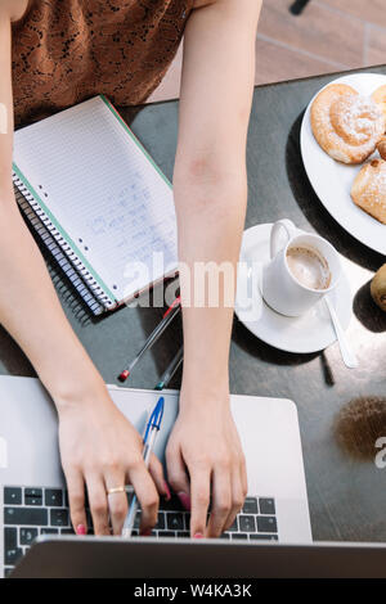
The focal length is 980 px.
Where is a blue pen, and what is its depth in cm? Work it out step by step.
Location: (147, 458)
Edges: (125, 536), (161, 396)
Size in the image = sqrt((161 - 125)**2 + (536 - 396)**2) = 145 px
True size ~ 14.3 cm
Distance from the camera = focal length * true size / size in the image = 980 * 14.3 / 145 = 96.6 cm
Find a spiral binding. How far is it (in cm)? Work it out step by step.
Location: (62, 251)
Edges: (13, 172), (103, 309)
Size in the image = sqrt((103 - 13)**2 + (309 - 172)**2) = 164 px
True size ~ 17.2 cm
Distance from the camera = focal length * true size / size in the image = 980 * 17.2 / 164 = 102.8 cm
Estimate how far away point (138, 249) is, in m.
1.06
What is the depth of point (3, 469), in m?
0.92
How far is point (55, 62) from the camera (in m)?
1.09
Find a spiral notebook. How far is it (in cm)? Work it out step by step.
Location: (95, 203)
Edges: (54, 116), (139, 291)
Size in the image = sqrt((139 - 54)**2 + (291 - 116)**2) = 195 px
True size ~ 21.2 cm
Distance from the camera = focal length * true size / size in the image = 980 * 21.2 / 195 = 106.5 cm
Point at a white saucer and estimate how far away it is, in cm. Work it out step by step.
Location: (272, 320)
Edges: (239, 258), (328, 345)
Size in the image = sqrt((328 - 239)**2 + (345 - 258)**2) = 124 px
True size ~ 13.7 cm
Distance from the camera = focal length * true size / size in the image = 980 * 13.7 / 124 = 108.3 cm
